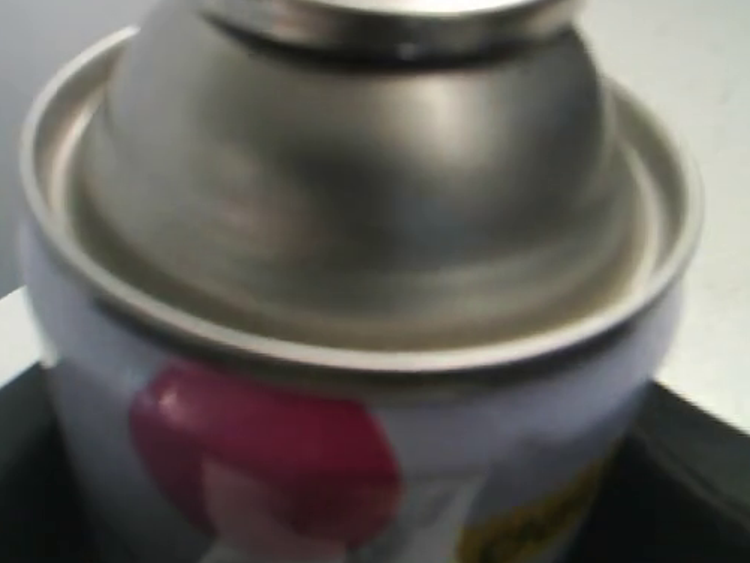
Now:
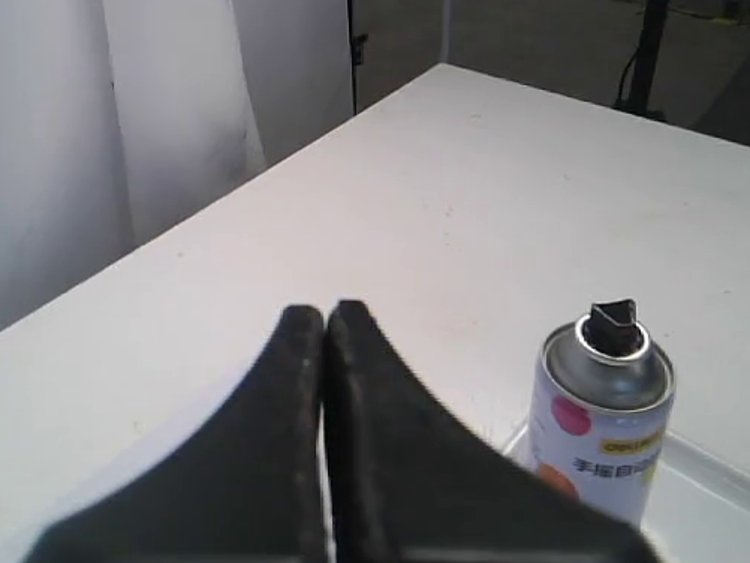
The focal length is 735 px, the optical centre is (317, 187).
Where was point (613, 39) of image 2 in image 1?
out of view
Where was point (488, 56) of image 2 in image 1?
out of view
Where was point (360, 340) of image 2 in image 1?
on the gripper
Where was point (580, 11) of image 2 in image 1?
out of view
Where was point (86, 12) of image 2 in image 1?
out of view
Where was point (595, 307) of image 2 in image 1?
out of view
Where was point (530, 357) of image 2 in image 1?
out of view
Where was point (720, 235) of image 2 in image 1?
out of view
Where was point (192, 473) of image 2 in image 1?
on the gripper
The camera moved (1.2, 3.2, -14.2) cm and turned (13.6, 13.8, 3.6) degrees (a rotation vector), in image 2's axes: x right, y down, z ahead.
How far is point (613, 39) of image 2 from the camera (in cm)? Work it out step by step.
Same point in image 1: out of view, so can't triangulate
Estimated depth ≈ 270.3 cm
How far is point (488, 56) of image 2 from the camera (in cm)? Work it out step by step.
Same point in image 1: out of view, so can't triangulate
Estimated depth ≈ 269.4 cm
